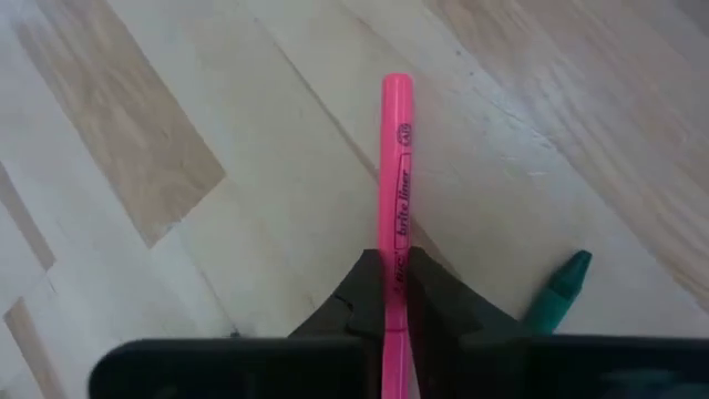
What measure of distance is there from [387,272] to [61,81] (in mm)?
138

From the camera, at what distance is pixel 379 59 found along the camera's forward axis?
10.4 cm

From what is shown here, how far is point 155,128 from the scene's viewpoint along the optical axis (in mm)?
123

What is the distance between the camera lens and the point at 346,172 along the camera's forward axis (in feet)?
0.350

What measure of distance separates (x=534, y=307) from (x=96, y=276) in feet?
0.478

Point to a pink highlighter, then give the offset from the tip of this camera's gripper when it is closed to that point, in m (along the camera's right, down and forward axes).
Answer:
(394,176), offset (0.000, -0.025, -0.013)

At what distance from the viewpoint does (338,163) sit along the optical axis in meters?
0.107

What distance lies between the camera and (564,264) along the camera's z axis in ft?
0.306

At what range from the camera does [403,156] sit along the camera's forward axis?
0.096m

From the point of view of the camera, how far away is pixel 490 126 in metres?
0.097

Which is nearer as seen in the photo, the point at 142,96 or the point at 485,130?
the point at 485,130

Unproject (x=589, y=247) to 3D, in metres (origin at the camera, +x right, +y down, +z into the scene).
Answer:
(0.060, 0.011, 0.092)

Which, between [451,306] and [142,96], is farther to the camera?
[142,96]

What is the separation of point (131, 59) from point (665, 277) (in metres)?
0.173

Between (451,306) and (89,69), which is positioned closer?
(451,306)

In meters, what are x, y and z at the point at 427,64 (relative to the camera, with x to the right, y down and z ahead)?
(0.020, -0.039, 0.101)

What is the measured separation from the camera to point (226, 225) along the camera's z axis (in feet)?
0.383

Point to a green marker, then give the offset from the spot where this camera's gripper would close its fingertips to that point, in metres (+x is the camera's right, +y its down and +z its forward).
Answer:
(557,294), offset (0.041, 0.005, -0.018)

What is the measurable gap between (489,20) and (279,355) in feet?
0.324
